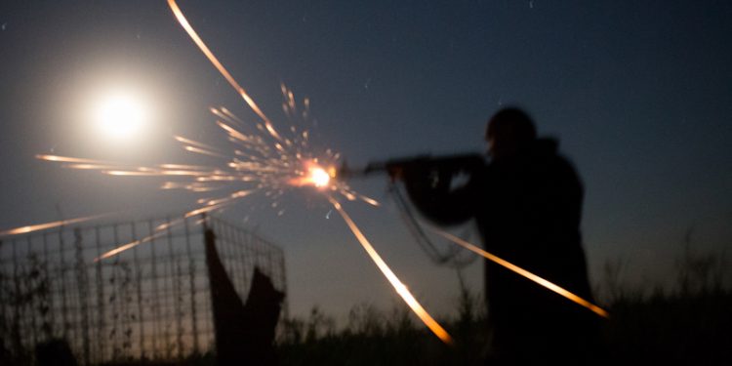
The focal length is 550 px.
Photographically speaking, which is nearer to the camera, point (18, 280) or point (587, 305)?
point (587, 305)

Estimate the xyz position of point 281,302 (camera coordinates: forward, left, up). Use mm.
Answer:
(4859, 740, -1044)

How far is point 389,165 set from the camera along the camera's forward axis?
428cm

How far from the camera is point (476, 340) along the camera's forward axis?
517 cm

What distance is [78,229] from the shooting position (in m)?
6.82

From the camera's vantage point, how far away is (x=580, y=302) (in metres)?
2.95

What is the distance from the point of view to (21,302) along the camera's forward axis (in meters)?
5.63

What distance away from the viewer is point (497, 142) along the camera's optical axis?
334 cm

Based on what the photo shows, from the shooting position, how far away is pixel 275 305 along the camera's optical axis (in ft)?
15.6

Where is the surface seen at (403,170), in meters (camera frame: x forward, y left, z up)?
(4.11, -0.28, 0.09)

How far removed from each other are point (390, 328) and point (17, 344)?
12.1ft

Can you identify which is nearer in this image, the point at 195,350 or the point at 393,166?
the point at 393,166

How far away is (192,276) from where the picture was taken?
666 centimetres

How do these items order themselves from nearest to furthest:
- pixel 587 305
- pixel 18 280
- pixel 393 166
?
pixel 587 305, pixel 393 166, pixel 18 280

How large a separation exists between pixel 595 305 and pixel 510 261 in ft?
1.62

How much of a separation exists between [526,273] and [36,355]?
5153 mm

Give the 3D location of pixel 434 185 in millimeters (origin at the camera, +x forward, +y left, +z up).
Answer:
(3750, -465, -20)

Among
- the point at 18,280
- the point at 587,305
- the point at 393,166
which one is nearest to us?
the point at 587,305

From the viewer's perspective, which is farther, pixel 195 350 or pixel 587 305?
pixel 195 350

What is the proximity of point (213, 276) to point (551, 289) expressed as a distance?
9.39 ft

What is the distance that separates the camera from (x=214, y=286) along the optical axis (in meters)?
4.61

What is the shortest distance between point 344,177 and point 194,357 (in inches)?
126

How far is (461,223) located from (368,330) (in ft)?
10.8
